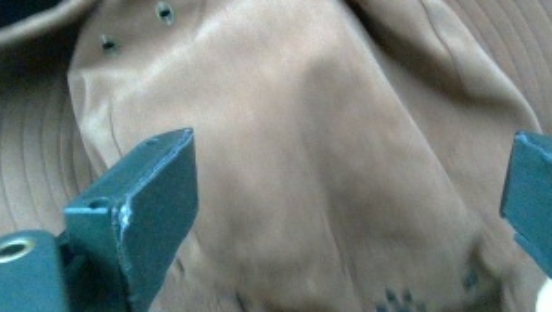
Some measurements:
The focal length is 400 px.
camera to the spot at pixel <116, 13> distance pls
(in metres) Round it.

0.20 metres.

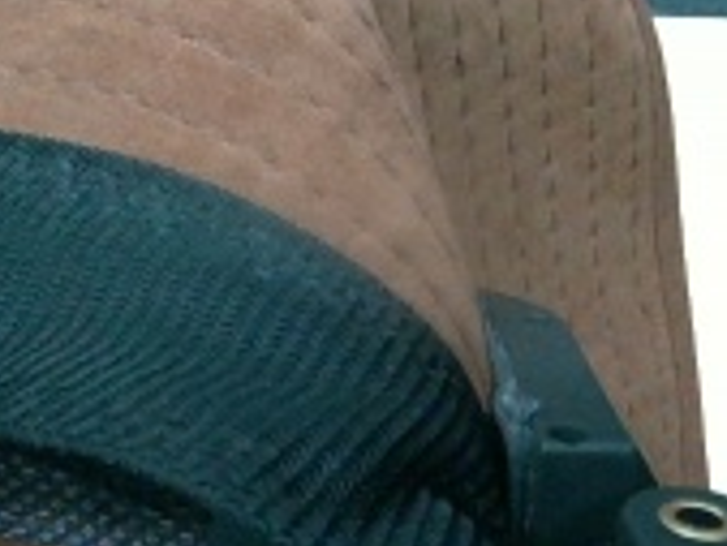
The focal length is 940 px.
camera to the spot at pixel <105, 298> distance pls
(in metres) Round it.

0.07 metres.

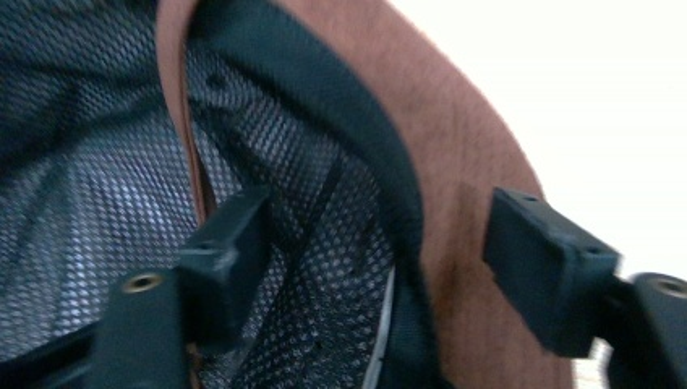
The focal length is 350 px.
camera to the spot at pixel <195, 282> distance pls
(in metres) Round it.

0.07 metres.

